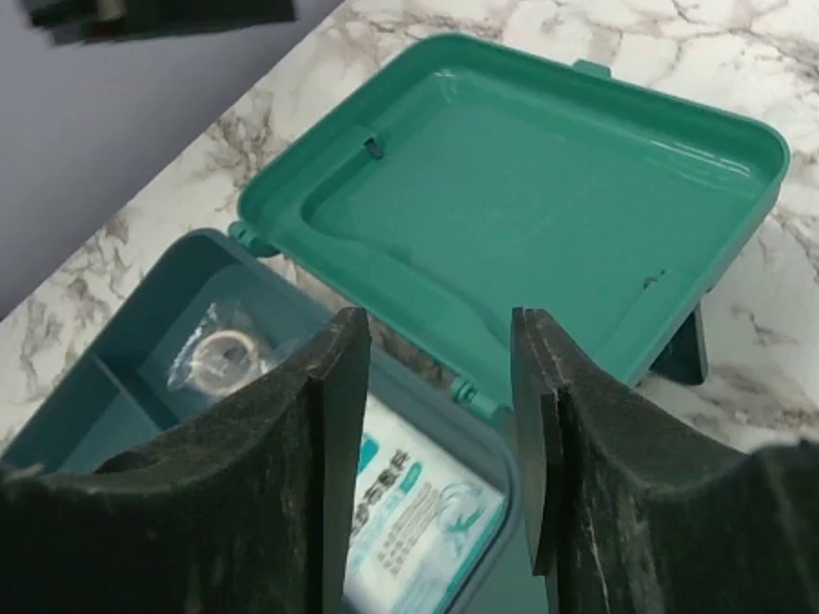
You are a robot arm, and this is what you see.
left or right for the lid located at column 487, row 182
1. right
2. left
1
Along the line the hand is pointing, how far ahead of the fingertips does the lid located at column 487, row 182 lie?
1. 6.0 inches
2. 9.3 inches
1
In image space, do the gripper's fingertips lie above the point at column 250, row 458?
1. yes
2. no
1
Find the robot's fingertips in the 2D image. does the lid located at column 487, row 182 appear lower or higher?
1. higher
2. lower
1
